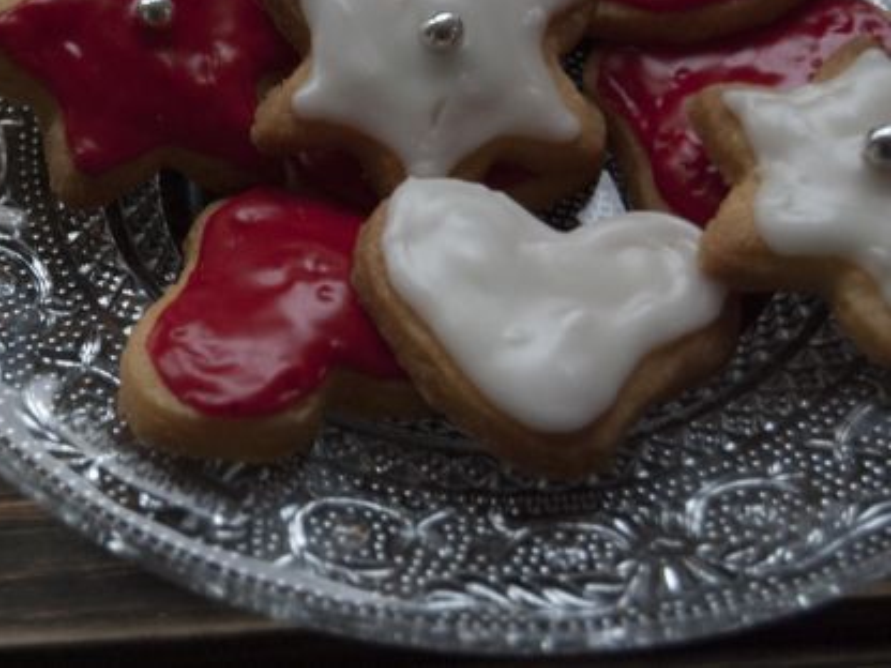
Measured along its longest side, the christmas cookie near (x=538, y=317) is about 2.1 in.
The estimated distance from the christmas cookie near (x=538, y=317) to the star-shaped cookie near (x=433, y=56) is 1.9 in.
